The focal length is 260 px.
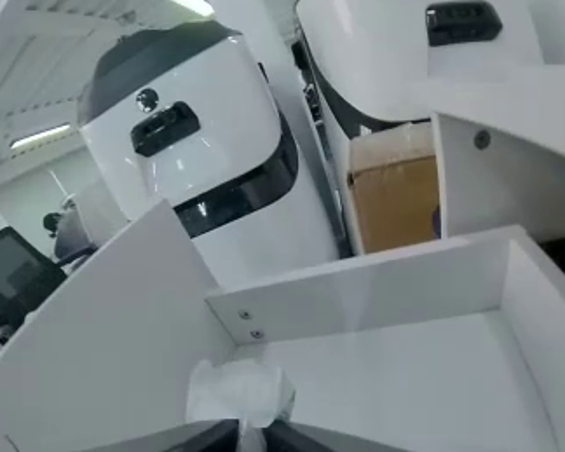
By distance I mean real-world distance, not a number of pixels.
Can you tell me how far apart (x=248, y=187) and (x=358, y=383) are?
0.534 m

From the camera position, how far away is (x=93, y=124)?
1.880 feet

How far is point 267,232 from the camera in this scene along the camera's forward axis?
0.696 meters

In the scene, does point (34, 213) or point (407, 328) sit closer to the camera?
point (407, 328)

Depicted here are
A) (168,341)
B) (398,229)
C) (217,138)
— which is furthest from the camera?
(217,138)

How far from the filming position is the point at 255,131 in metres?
0.632

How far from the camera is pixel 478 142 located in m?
0.179

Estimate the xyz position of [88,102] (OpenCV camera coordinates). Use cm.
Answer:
(-47.7, -34.2, 56.5)

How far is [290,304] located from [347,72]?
53.1cm

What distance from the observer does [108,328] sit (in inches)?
5.78

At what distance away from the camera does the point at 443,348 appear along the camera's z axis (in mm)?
195

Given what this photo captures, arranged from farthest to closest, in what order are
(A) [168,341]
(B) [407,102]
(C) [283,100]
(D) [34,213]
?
(D) [34,213], (C) [283,100], (B) [407,102], (A) [168,341]

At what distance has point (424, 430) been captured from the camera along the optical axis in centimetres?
14.6

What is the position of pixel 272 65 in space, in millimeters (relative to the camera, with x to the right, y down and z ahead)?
(-30, -677, 1073)

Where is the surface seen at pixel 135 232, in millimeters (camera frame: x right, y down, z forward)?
(-118, 2, 194)

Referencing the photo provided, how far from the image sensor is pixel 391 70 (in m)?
0.488

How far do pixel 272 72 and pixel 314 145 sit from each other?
39.5cm

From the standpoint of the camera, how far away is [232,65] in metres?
0.590

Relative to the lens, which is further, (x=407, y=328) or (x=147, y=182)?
(x=147, y=182)

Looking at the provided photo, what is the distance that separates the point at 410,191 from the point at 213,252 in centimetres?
52.3

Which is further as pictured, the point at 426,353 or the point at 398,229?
the point at 398,229

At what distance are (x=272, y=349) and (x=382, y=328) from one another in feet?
0.379

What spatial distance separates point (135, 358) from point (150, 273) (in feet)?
0.232
